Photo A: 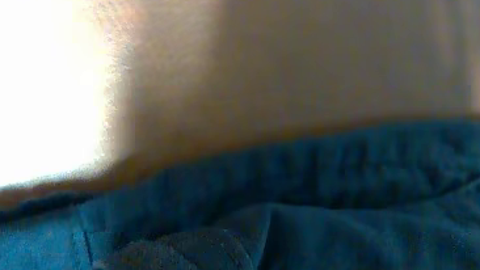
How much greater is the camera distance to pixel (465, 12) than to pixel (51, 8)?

47 millimeters.

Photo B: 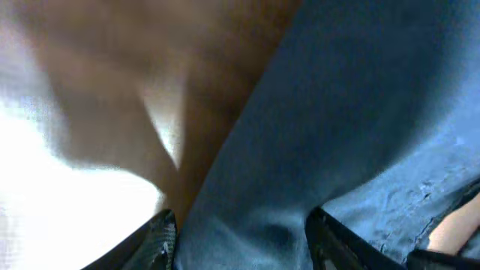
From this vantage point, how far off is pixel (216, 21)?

80 millimeters.

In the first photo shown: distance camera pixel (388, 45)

156 millimeters.

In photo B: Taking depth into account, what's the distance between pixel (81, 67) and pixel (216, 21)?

44 millimeters.

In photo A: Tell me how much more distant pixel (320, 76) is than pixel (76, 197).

22 millimeters.

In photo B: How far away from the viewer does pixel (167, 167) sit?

100 millimeters.

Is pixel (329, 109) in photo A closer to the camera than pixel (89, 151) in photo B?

No.

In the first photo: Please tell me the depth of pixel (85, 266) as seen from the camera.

122 millimeters.

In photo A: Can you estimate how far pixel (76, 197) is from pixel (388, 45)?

119 millimeters.

